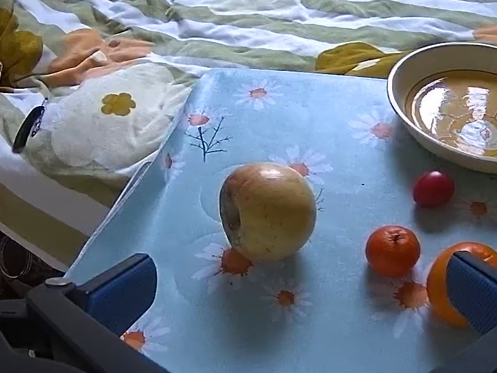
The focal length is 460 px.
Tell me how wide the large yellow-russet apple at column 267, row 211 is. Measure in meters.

approximately 0.066 meters

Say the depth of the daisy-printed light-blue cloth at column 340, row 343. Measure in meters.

approximately 0.282 meters

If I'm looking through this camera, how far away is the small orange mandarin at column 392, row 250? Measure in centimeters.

approximately 30.4 centimeters

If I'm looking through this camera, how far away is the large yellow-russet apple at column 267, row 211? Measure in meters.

approximately 0.300 meters

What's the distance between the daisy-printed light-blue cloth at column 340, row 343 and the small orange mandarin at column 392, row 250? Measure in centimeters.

approximately 7.2 centimeters

